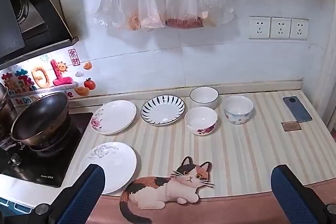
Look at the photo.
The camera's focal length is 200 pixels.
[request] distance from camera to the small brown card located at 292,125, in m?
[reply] That's 0.671 meters.
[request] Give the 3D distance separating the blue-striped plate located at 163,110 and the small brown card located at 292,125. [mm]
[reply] That's roughly 512 millimeters.
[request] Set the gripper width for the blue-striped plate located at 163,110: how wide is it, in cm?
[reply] 18.2 centimeters wide.
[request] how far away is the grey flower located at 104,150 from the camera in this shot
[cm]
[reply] 64.8 centimeters from the camera.
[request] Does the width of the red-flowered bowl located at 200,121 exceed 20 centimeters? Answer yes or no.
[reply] no
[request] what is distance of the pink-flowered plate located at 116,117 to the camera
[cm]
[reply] About 80.6 centimeters.
